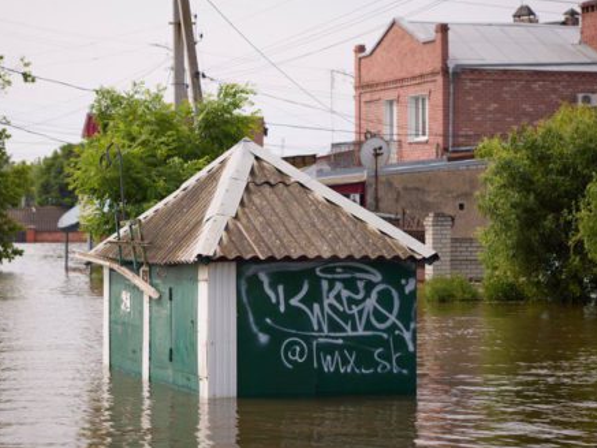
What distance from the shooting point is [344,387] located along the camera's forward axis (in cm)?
1418

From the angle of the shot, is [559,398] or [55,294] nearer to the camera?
[559,398]

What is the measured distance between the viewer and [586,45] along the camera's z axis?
5476 centimetres

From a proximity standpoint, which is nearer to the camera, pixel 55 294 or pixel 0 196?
pixel 55 294

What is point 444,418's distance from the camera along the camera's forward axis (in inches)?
525

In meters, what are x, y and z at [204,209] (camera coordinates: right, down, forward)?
(-1.13, -0.17, 14.72)

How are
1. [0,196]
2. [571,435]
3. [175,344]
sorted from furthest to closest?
[0,196], [175,344], [571,435]

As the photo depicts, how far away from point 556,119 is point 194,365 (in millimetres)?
19871

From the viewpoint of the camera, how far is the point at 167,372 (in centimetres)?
1504

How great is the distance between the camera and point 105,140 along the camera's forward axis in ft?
101

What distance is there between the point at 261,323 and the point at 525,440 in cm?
322

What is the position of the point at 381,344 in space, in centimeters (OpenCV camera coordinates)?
(96, 140, 1426)

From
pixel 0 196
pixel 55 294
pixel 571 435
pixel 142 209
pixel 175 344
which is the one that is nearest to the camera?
pixel 571 435

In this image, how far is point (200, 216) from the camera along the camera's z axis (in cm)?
1460

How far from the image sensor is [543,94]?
51.6 m

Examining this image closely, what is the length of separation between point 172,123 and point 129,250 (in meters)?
16.8

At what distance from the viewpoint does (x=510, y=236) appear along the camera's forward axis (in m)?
30.6

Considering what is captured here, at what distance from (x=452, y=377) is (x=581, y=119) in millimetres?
15304

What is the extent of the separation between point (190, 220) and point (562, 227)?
1744 cm

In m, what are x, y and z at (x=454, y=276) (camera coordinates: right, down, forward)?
(4.12, 1.39, 32.77)

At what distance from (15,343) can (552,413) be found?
451 inches

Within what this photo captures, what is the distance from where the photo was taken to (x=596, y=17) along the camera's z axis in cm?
5427
